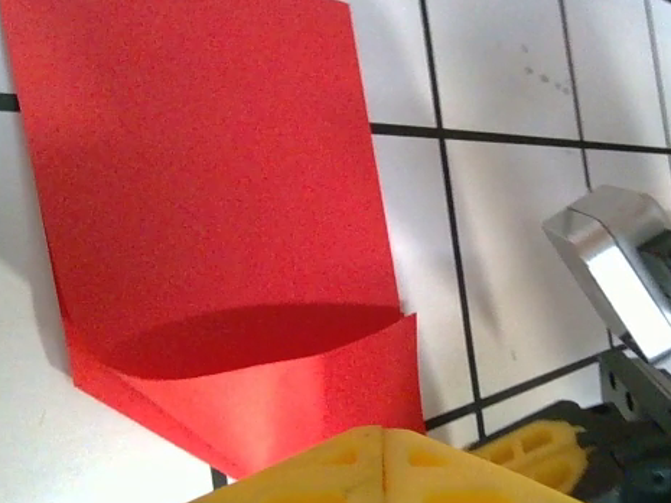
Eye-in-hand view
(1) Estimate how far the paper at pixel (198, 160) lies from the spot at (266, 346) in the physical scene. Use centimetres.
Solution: 5.3 centimetres
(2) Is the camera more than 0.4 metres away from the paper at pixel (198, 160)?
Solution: Nope
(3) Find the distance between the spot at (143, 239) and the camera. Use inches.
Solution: 5.5 inches
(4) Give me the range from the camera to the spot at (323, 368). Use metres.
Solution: 0.162 metres
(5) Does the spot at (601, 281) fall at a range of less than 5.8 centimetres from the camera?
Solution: Nope
